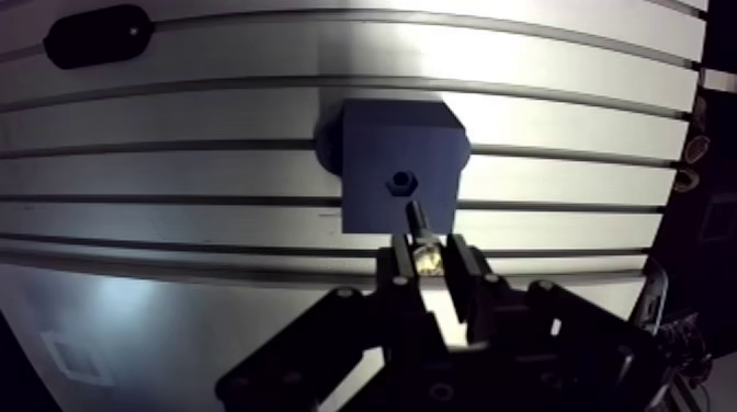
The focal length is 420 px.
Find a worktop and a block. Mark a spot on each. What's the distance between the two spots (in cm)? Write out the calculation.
Worktop: pixel (166, 119), depth ≈ 31.2 cm
Block: pixel (400, 164), depth ≈ 25.4 cm
Difference across the image ≈ 18.6 cm
Depth difference = 31.2 - 25.4 = 5.8 cm
Total distance = √(difference across the image² + depth difference²) = √(18.6² + 5.8²) = 19.5 cm
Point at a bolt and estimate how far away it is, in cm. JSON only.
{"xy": [417, 222], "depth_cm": 19.2}
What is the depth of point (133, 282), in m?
0.375
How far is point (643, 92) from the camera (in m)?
0.291
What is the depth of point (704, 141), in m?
1.120
